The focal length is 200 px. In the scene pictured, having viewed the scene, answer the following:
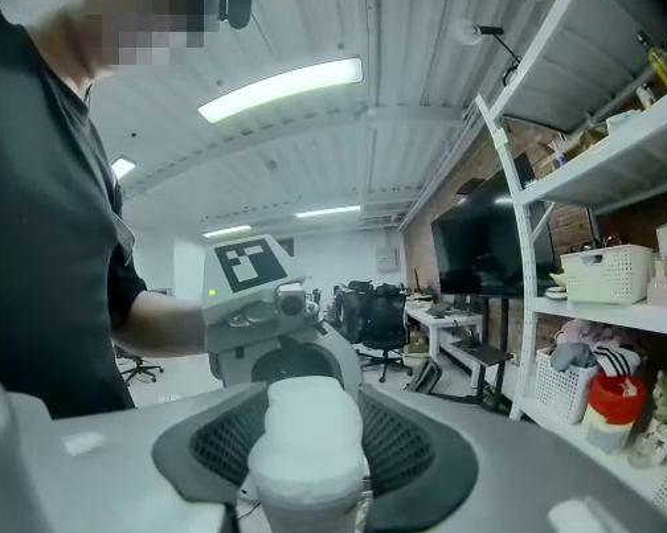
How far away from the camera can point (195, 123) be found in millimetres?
1558

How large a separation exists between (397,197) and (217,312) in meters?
4.107

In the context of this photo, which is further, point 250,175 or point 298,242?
point 298,242

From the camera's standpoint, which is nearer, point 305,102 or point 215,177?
point 305,102

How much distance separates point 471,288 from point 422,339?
1907mm

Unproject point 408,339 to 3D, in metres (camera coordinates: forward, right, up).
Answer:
(2.261, 0.917, -0.862)

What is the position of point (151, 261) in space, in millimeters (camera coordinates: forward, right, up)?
(3184, -3740, 197)

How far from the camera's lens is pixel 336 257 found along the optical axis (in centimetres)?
492.9

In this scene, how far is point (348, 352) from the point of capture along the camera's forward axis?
0.153 m

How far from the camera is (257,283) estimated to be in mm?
146

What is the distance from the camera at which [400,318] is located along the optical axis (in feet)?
8.345

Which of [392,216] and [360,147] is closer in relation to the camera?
[360,147]

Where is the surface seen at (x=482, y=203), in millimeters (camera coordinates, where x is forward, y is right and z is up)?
(1134, 961, 422)

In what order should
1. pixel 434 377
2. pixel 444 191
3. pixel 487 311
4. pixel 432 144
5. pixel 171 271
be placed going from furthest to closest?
1. pixel 171 271
2. pixel 444 191
3. pixel 432 144
4. pixel 434 377
5. pixel 487 311

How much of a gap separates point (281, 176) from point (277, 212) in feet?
3.833

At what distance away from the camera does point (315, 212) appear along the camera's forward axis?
3.533 meters

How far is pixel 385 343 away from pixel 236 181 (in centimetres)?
317.5

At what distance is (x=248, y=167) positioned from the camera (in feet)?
8.356

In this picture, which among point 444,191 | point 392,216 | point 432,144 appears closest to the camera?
point 432,144

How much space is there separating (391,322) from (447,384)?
3.308 feet

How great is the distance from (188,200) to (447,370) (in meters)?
4.795

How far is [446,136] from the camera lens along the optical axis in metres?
2.213

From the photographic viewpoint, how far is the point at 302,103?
1.670m
